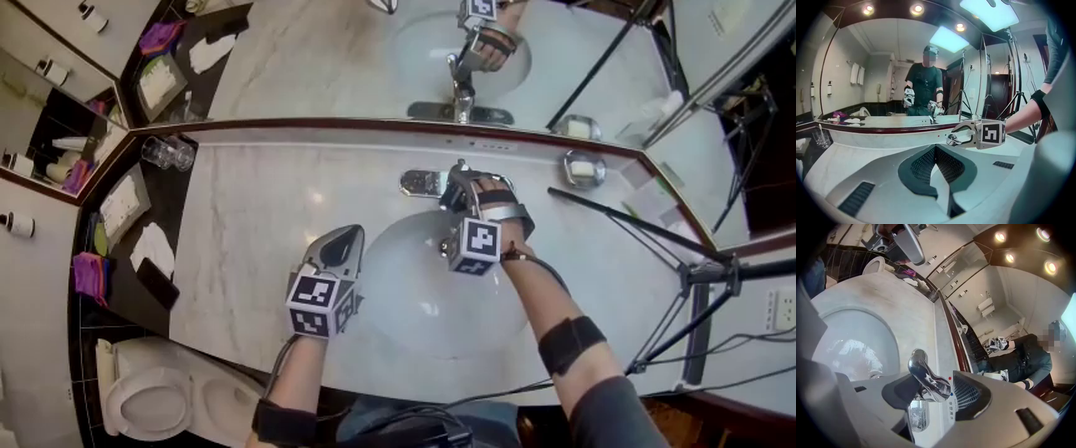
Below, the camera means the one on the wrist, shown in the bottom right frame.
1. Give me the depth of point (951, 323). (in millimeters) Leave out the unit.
325
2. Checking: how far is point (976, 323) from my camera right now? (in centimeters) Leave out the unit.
160.0
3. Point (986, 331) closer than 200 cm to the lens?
Yes
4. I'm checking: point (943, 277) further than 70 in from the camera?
No
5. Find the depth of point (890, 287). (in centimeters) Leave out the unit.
30.9
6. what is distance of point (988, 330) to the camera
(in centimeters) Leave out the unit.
137.5
